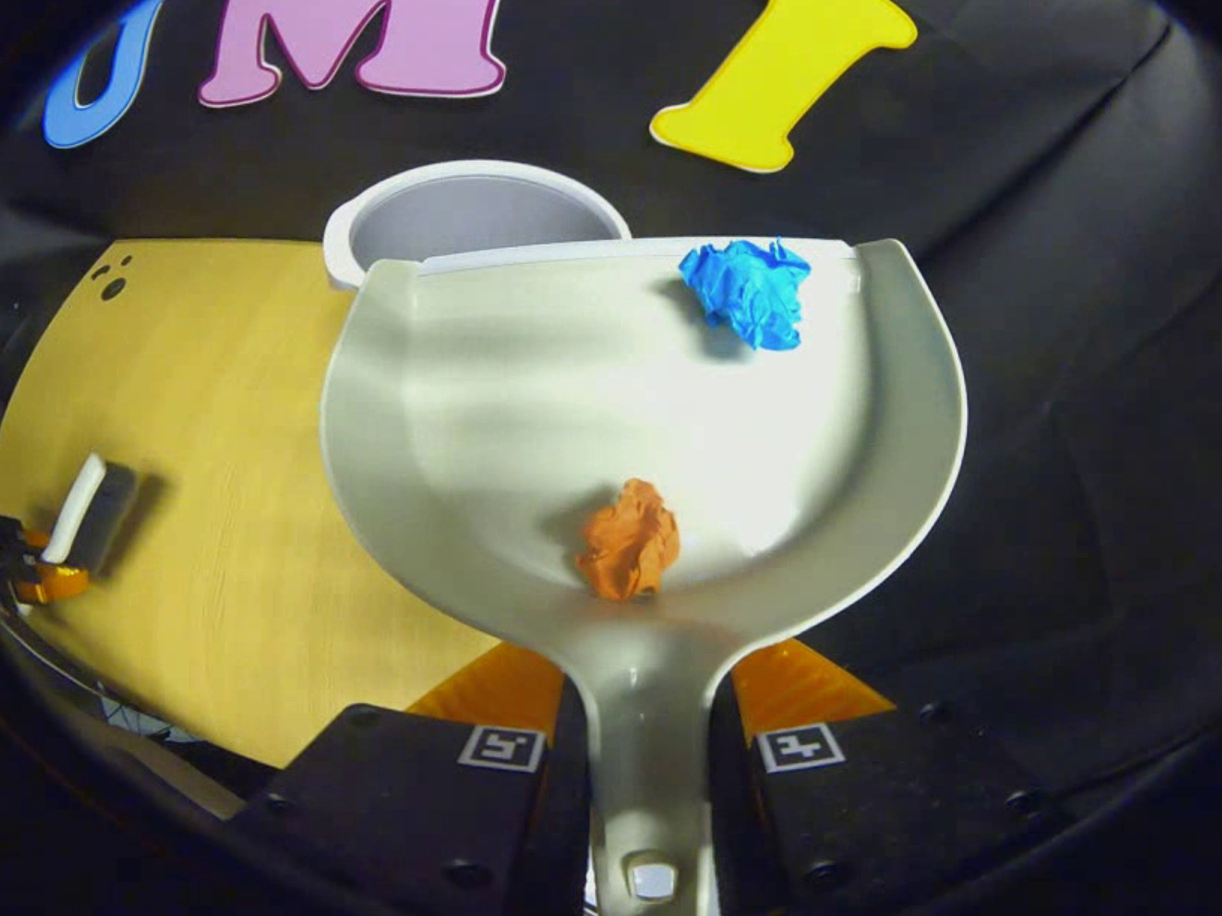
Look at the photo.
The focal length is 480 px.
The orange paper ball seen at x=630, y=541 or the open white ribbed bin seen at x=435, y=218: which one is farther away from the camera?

The open white ribbed bin.

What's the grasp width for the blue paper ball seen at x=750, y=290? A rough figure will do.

4 centimeters.

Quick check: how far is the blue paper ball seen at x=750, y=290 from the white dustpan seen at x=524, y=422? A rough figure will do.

9 centimeters.

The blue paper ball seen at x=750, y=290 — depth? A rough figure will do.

15 centimeters.

